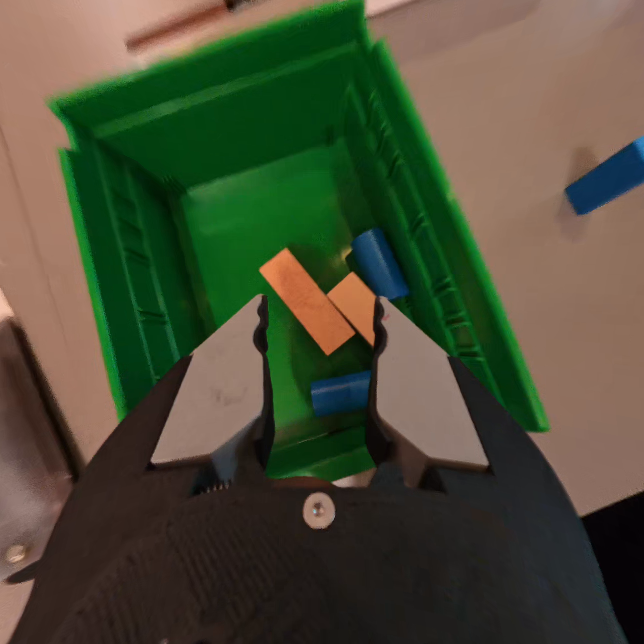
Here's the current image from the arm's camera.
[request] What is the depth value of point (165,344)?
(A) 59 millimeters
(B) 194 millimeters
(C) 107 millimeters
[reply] B
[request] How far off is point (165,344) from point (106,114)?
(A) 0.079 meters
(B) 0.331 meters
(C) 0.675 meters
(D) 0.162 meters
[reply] D
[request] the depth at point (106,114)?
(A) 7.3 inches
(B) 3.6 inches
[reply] A
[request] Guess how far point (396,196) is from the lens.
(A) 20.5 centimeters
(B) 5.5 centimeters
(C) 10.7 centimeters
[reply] A
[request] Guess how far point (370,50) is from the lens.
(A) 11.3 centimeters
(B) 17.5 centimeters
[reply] B
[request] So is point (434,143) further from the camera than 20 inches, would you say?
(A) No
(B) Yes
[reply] A
